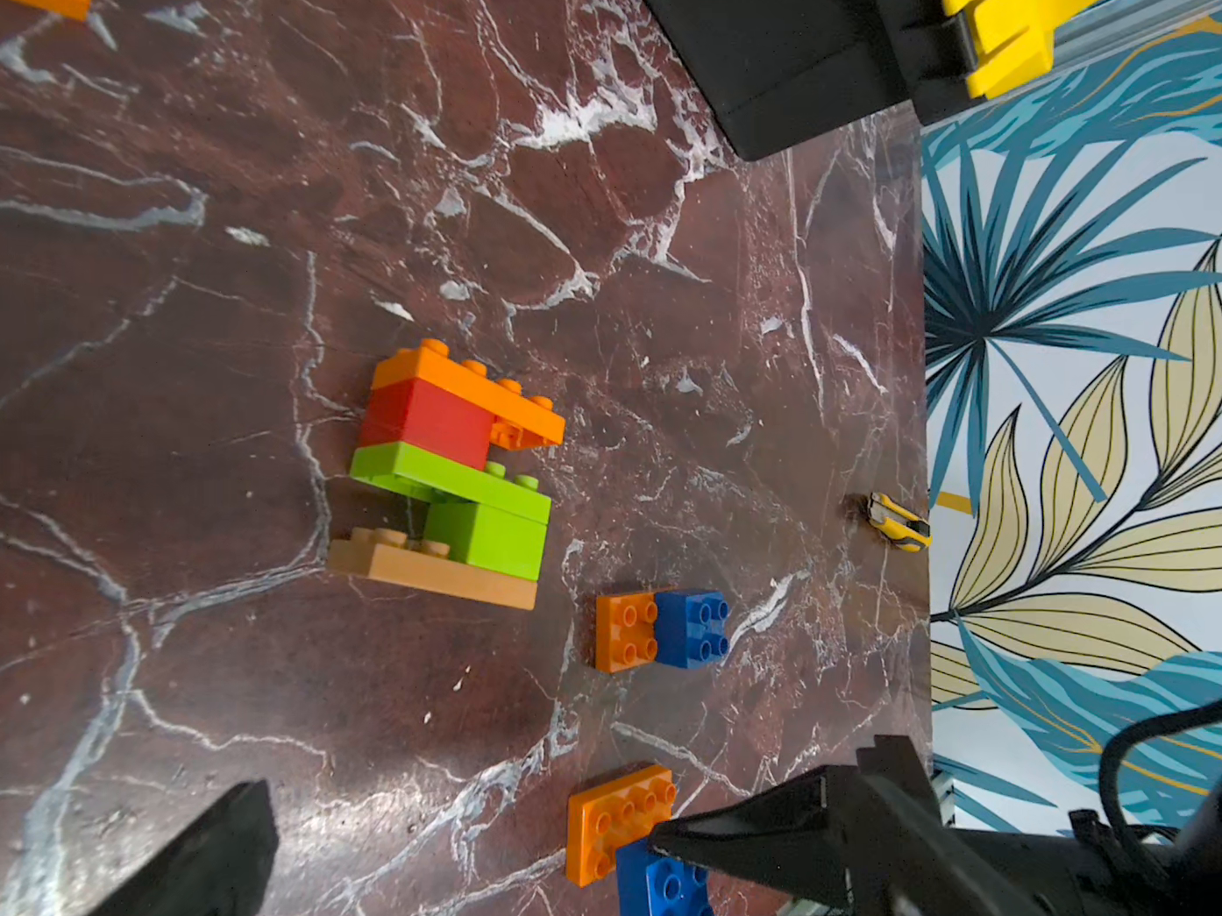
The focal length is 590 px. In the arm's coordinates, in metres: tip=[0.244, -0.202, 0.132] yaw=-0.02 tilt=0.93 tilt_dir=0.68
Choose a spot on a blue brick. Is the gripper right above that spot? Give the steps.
Blue brick: pixel (666, 899)
Spot straight below the gripper: (274, 671)
Gap right in the picture: about 0.127 m
Gap up in the picture: about -0.092 m
Picture right, in the arm's axes = (cos(yaw), sin(yaw)) = (cos(-0.02), sin(-0.02)) = (1.000, -0.020)
Picture up, in the arm's axes = (-sin(yaw), cos(yaw)) = (0.020, 1.000)
Move = gap right * picture right + gap up * picture up = 0.127 * (1.000, -0.020) + (-0.092) * (0.020, 1.000) = (0.125, -0.095) m
Target = tip + move = (0.244, -0.202) + (0.125, -0.095) = (0.369, -0.297) m
Length of the move = sqrt(0.125^2 + (-0.095)^2) = 0.157 m
Lined up (within 0.02 m)? 0.157 >= 0.02, so no
